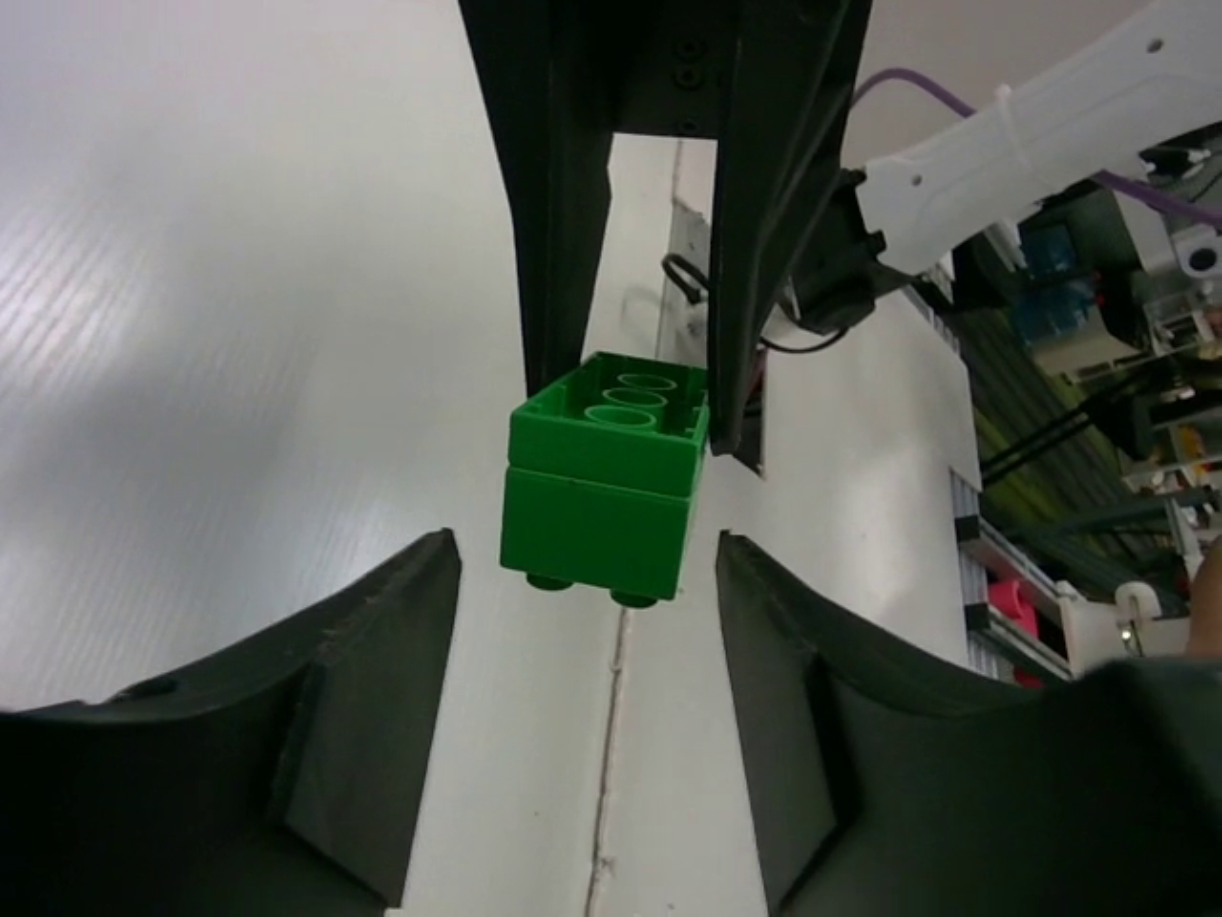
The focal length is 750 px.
Query: Measure the width of the green brick located at (600, 482) from the image. Round it.
Result: About 3 centimetres across.
Query: Work out how far the green brick located at (600, 482) is from the camera's viewpoint. Round it.
Result: 12 centimetres from the camera.
